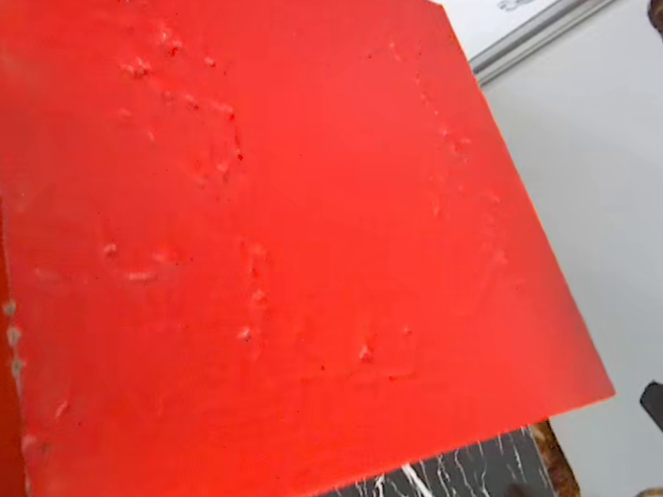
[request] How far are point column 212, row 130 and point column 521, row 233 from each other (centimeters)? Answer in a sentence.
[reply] The actual distance between point column 212, row 130 and point column 521, row 233 is close to 21.4 centimeters.
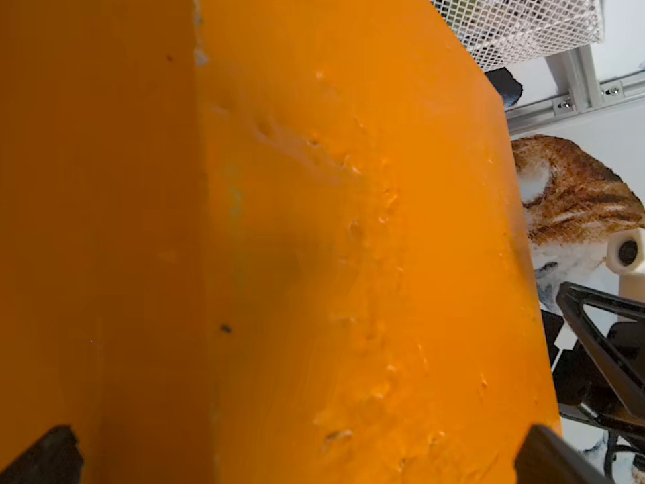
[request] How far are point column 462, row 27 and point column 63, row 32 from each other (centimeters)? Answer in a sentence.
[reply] The actual distance between point column 462, row 27 and point column 63, row 32 is close to 23.4 centimeters.
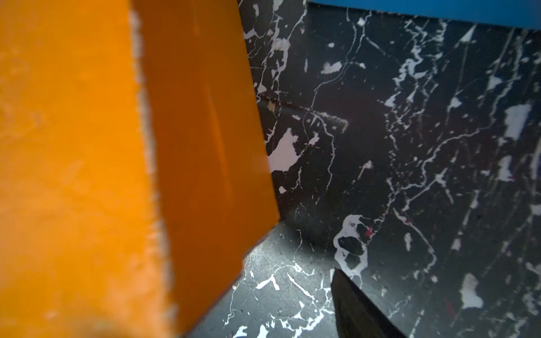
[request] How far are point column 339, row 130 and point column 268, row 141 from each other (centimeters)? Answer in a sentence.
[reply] The actual distance between point column 339, row 130 and point column 268, row 141 is close to 5.5 centimeters.
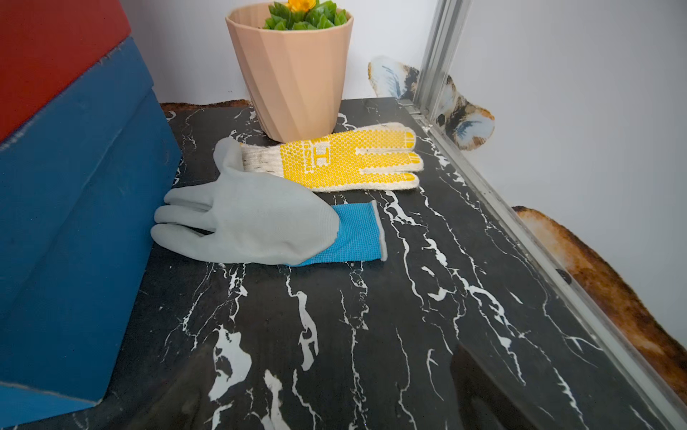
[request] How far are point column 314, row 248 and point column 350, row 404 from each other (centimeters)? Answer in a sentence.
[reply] The actual distance between point column 314, row 248 and point column 350, row 404 is close to 10.4 centimeters.
